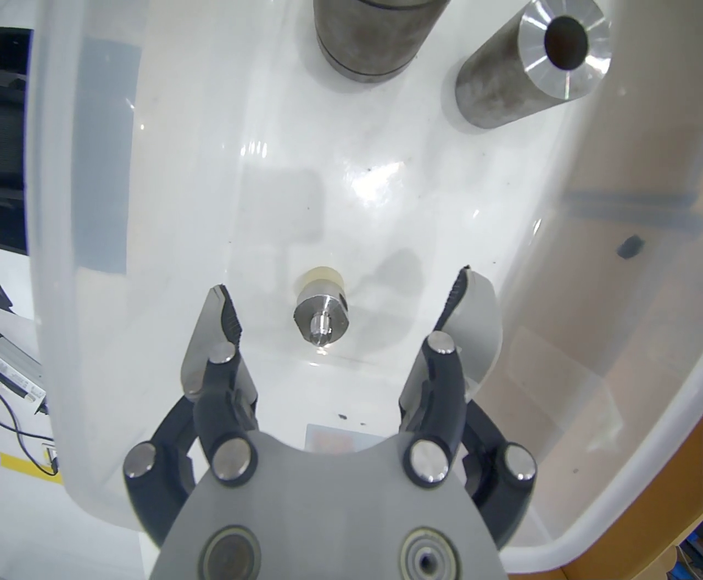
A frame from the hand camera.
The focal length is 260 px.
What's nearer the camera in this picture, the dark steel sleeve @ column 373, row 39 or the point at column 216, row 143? the dark steel sleeve @ column 373, row 39
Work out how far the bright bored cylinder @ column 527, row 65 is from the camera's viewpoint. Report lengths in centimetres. 8.1 cm
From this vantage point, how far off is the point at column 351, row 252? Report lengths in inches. 6.0 in
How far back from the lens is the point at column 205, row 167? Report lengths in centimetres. 13.3 cm
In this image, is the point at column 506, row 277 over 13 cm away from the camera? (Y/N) Y
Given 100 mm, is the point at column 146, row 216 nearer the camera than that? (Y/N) N
